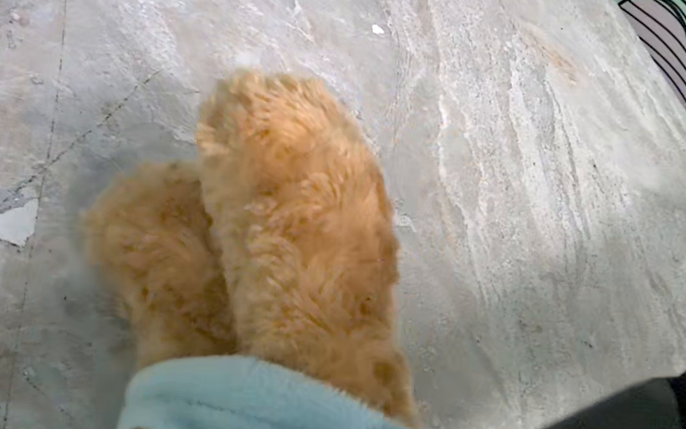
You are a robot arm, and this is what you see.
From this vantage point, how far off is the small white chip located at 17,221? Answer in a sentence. From where the picture was taken, the small white chip located at 17,221 is about 24.7 centimeters away.
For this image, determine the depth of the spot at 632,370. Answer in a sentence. In camera coordinates, the spot at 632,370 has a depth of 34.6 centimeters.
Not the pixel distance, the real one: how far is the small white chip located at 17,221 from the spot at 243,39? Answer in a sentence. A string stretched from the small white chip located at 17,221 to the spot at 243,39 would measure 15.5 centimeters.
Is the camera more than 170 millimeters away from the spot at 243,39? Yep
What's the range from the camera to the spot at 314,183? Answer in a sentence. In this image, the depth of the spot at 314,183 is roughly 16.9 centimeters.
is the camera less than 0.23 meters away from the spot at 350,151 Yep
